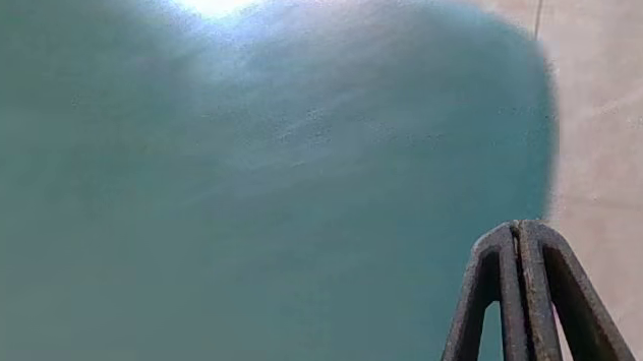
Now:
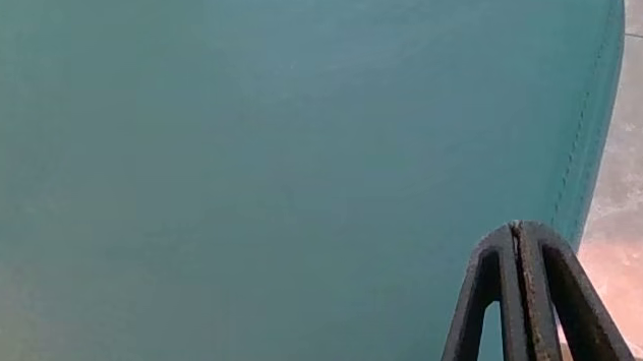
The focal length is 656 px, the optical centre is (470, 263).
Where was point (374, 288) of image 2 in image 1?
out of view
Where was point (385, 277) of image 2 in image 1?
out of view
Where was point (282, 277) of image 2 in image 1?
out of view
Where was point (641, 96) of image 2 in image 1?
[608, 270]
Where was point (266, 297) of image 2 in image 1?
out of view
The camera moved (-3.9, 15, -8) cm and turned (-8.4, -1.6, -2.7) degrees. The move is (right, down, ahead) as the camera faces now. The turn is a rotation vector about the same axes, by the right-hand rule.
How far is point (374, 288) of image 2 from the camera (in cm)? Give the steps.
Same point in image 1: out of view, so can't triangulate
Depth by eye ≈ 18.4 cm
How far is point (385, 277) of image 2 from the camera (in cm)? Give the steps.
Same point in image 1: out of view, so can't triangulate
Depth by eye ≈ 18.6 cm
